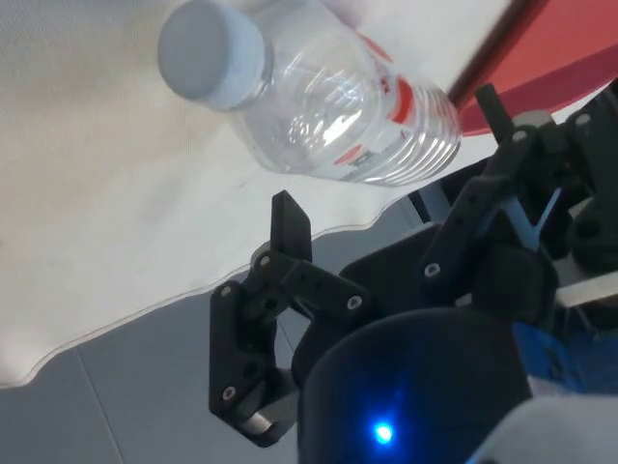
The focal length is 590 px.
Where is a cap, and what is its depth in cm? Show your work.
Position in the image: (210, 45)
Opposite edges: (160, 34), (263, 73)
Size in pixels = sqrt((263 - 160)^2 + (73 - 34)^2) = 110 px
True size ≈ 3.4 cm
Distance = focal length * true size / size in pixels = 590 * 3.4 / 110 = 18.2 cm
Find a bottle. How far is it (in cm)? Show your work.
Position in the image: (321, 105)
Opposite edges: (257, 161), (352, 31)
Size in pixels = sqrt((352 - 257)^2 + (161 - 31)^2) = 161 px
True size ≈ 6.3 cm
Distance = focal length * true size / size in pixels = 590 * 6.3 / 161 = 23.1 cm
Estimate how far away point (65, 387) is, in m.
1.143
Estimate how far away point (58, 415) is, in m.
1.124
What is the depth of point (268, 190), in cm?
45.8
